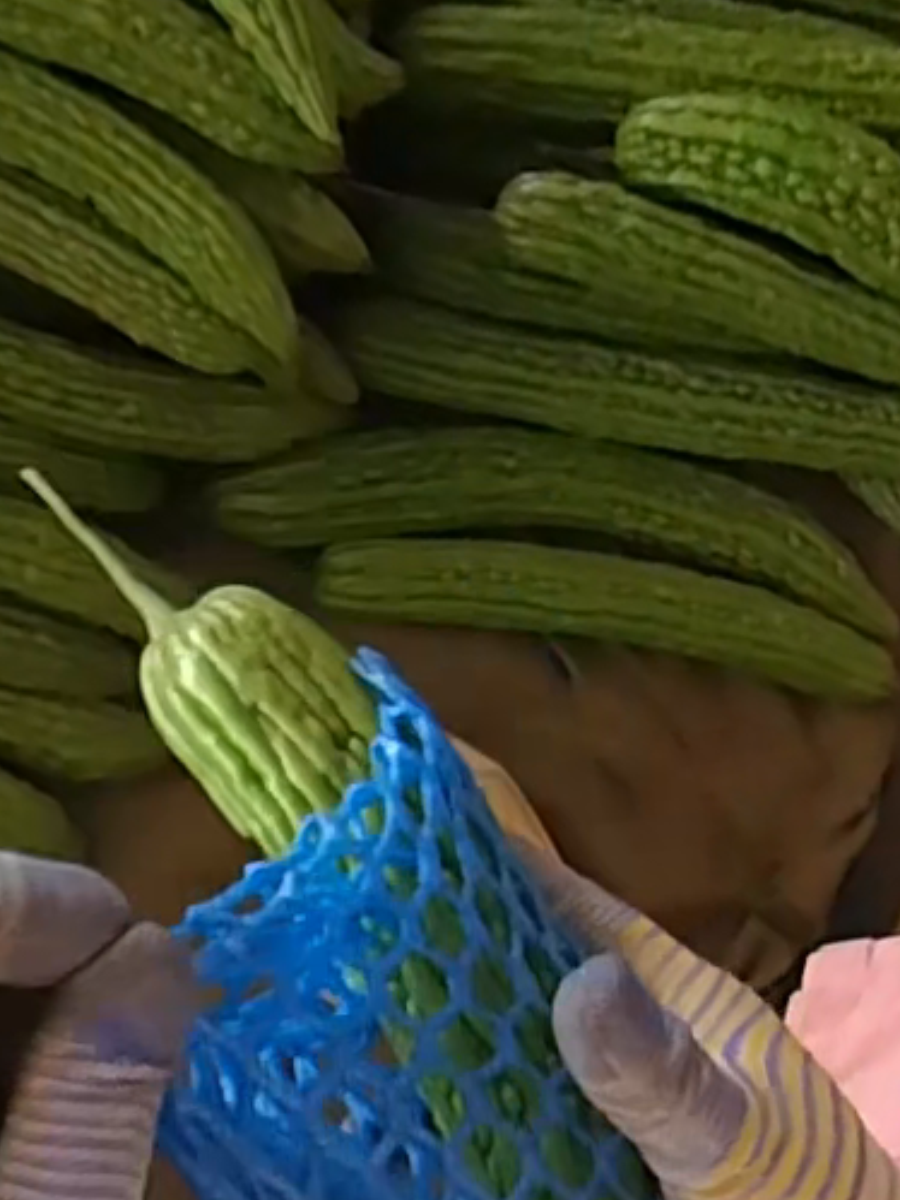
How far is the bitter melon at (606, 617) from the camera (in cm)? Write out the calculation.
Endpoints: (323, 556), (890, 656)
Physical size ~ 28.5 cm
Size in pixels = sqrt((890 - 323)**2 + (656 - 556)**2) = 576 px
Focal length ~ 1340 px
Distance = focal length * physical size / size in pixels = 1340 * 28.5 / 576 = 66.3 cm
